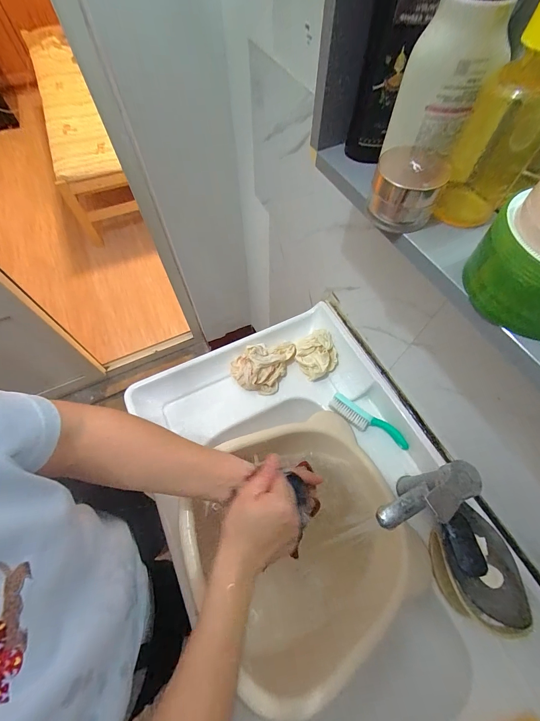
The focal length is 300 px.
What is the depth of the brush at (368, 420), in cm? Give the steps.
Opposite edges: (331, 401), (408, 448)
Real size across the line of sight ≈ 17.5 cm
Size in the image = √((408 − 331)² + (448 − 401)²) = 90 px
Depth = focal length × real size / size in the image = 300 × 17.5 / 90 = 58.3 cm
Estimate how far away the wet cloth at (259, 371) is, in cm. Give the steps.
Opposite edges: (231, 362), (291, 362)
Real size across the line of sight ≈ 12.5 cm
Size in the image = 291 − 231 = 60 px
Depth = focal length × real size / size in the image = 300 × 12.5 / 60 = 62.5 cm
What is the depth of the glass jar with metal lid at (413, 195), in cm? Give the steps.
Opposite edges: (408, 145), (408, 232)
Real size across the line of sight ≈ 7.8 cm
Size in the image = 232 − 145 = 87 px
Depth = focal length × real size / size in the image = 300 × 7.8 / 87 = 26.9 cm
